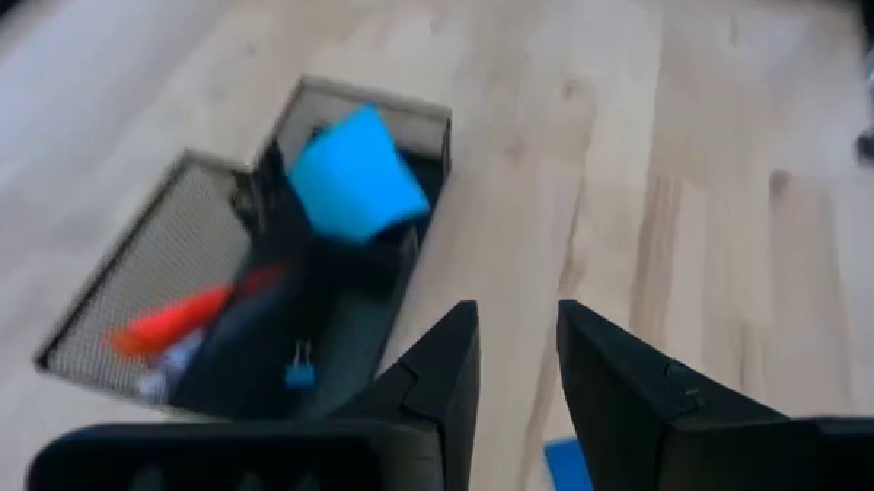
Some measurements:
(1) How far laterally do the gripper fingers have to travel to be aligned with the blue eraser at pixel (357,190)? Round it. Don't use digits.
Solution: eight centimetres to the left
(2) What's the z-distance of the blue eraser at pixel (357,190) from the camera? Round it. Don't use digits.
Solution: twenty-nine centimetres
